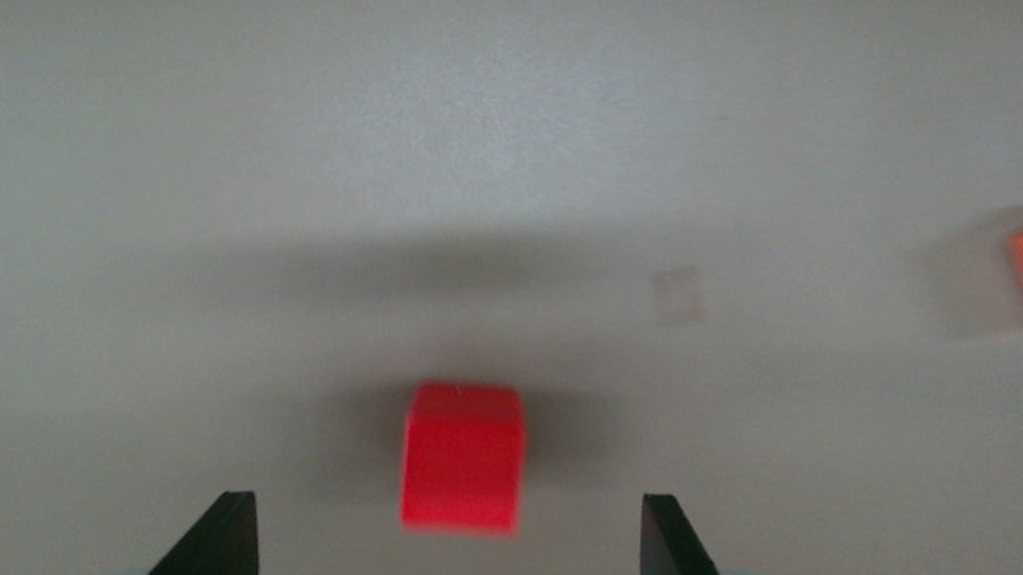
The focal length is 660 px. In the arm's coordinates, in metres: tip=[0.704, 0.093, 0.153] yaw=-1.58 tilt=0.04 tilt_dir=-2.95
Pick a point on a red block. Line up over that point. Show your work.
Red block: at (462, 427)
Going straight down, the gripper lands at: (468, 347)
Offset right in the image ~ -0.001 m
Offset up in the image ~ -0.020 m
Image right, in the arm's axes = (cos(yaw), sin(yaw)) = (cos(-1.58), sin(-1.58)) = (-0.009, -1.000)
Image up, in the arm's axes = (-sin(yaw), cos(yaw)) = (1.000, -0.009)
Move = offset right * image right + offset up * image up = -0.001 * (-0.009, -1.000) + (-0.020) * (1.000, -0.009) = (-0.020, 0.001) m
Goal = tip + move = (0.704, 0.093) + (-0.020, 0.001) = (0.684, 0.094) m
Length of the move = sqrt((-0.020)**2 + 0.001**2) = 0.02002 m
Lined up already (within 0.02 m)? 0.02002 >= 0.02, so no
